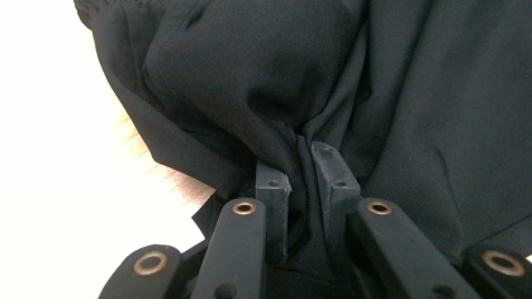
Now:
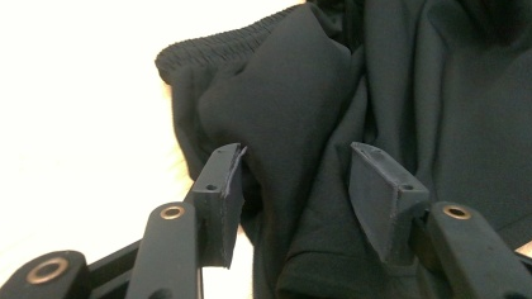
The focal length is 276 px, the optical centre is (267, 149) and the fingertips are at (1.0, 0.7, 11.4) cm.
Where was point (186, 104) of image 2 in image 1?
[120, 62]
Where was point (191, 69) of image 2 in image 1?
[124, 10]
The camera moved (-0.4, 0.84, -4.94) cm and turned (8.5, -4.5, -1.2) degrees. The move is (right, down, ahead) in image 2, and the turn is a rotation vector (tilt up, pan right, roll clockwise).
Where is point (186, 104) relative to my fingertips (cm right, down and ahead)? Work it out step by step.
In image 1: (120, 62)
Lens distortion: small
Without the rotation = (120, 62) rotated by (-8.5, 4.5, 1.2) degrees = (153, 105)
Shift in x = 153 - 186 = -33 px
Pixels from centre = 153 - 267 = -114 px
Depth = (focal length × move right - pixels from centre × move ahead) / shift = (276 × (-0.4) - (-114) × (-4.94)) / (-33) = (-110.4 - 563.16) / (-33) = -673.56 / (-33) = 20.4 cm
Right of the camera = (x - centre x) × depth / focal length = (186 - 267) × 20.4 / 276 = -6.0 cm
Down from the camera = (y - centre y) × depth / focal length = (104 - 149) × 20.4 / 276 = -3.3 cm
From the fingertips = (right, down, depth) - fingertips = (-6.0, -3.3, 20.4) - (1.0, 0.7, 11.4) = (-7.0, -4.0, 9.0) cm
Is that point where the fingertips would close? no
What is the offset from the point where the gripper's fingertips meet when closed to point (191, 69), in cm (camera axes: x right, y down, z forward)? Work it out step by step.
In image 1: (124, 10)
Lens distortion: small
Without the rotation = (124, 10) rotated by (-8.5, 4.5, 1.2) degrees = (160, 59)
Shift in x = 160 - 191 = -31 px
Pixels from centre = 160 - 267 = -107 px
Depth = (focal length × move right - pixels from centre × move ahead) / shift = (276 × (-0.4) - (-107) × (-4.94)) / (-31) = (-110.4 - 528.58) / (-31) = -638.98 / (-31) = 20.6 cm
Right of the camera = (x - centre x) × depth / focal length = (191 - 267) × 20.6 / 276 = -5.7 cm
Down from the camera = (y - centre y) × depth / focal length = (69 - 149) × 20.6 / 276 = -6.0 cm
From the fingertips = (right, down, depth) - fingertips = (-5.7, -6.0, 20.6) - (1.0, 0.7, 11.4) = (-6.7, -6.7, 9.2) cm
Is that point where the fingertips would close? no
